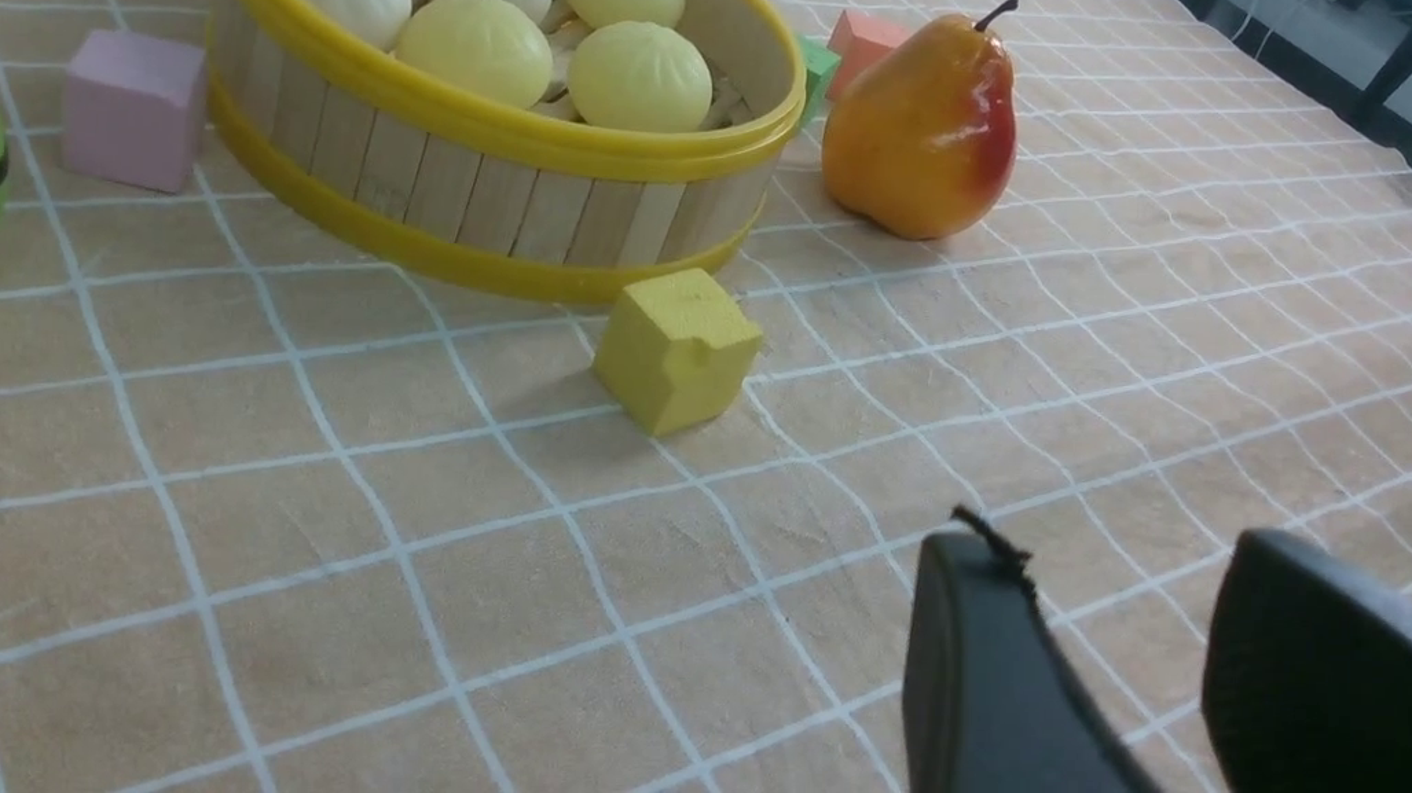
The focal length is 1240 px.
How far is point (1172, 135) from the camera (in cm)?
76.2
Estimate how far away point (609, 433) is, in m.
0.379
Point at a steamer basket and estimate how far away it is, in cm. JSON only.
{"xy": [487, 204], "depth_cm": 39.9}
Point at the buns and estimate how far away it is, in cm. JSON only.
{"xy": [473, 47], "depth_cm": 42.2}
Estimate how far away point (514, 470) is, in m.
0.354
